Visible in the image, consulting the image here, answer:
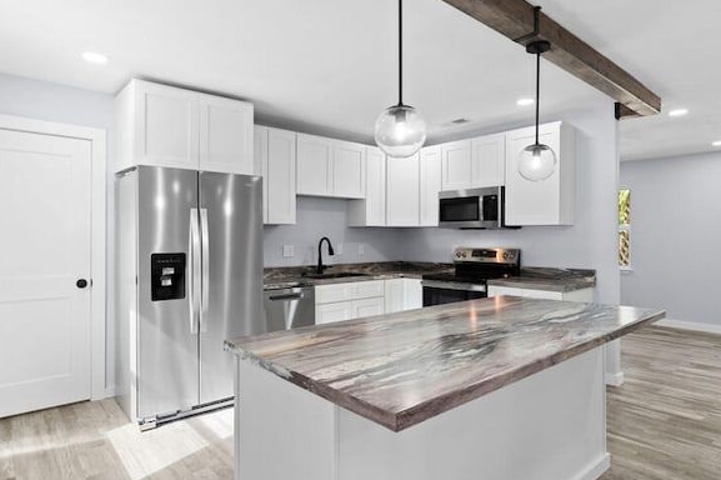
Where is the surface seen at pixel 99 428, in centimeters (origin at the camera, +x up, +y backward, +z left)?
(-127, -305, 177)

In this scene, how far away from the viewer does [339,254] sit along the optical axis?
204 inches

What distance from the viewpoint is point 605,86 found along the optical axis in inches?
120

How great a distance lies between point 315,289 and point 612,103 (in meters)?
3.09

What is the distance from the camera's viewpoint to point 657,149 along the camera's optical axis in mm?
5833

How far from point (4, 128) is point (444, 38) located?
3106 mm

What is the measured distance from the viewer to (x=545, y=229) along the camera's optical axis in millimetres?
4451

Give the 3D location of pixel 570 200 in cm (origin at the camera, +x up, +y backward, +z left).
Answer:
(36, -412, -194)

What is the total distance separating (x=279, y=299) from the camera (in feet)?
12.7

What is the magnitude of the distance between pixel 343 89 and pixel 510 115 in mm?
1750

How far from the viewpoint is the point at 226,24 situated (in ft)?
7.97

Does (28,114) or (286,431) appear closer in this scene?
(286,431)

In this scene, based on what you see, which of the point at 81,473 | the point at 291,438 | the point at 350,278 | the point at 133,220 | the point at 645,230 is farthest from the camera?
the point at 645,230

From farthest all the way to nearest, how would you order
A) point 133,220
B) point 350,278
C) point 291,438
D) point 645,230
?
point 645,230
point 350,278
point 133,220
point 291,438

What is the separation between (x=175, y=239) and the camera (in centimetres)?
320

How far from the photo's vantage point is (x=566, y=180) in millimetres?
4050

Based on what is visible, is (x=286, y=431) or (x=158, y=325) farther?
(x=158, y=325)

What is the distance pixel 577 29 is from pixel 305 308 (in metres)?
2.94

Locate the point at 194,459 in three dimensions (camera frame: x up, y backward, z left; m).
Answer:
(-1.29, -2.64, 0.98)

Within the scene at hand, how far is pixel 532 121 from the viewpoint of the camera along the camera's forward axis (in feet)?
14.6

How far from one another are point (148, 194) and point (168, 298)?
0.74 metres

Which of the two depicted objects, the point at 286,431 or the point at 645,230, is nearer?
the point at 286,431

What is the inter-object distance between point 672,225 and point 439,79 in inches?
192
